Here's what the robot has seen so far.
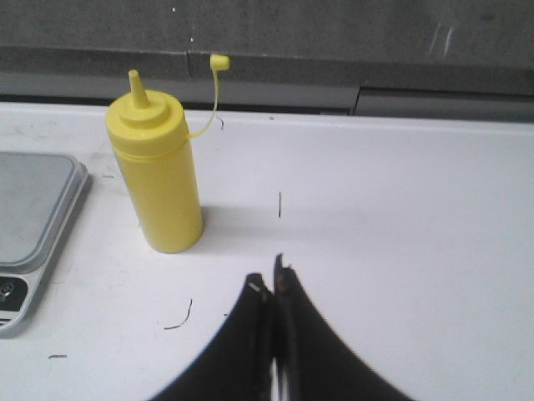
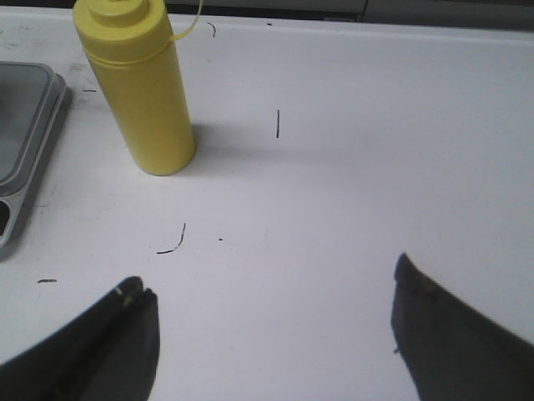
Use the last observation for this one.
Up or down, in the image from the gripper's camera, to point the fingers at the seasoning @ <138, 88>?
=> up
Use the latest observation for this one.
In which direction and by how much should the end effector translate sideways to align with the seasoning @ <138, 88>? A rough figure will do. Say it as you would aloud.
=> left: four inches
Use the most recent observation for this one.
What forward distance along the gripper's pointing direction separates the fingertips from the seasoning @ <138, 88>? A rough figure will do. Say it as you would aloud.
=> eight inches
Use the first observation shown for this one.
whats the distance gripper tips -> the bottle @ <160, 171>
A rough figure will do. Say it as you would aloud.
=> nine inches
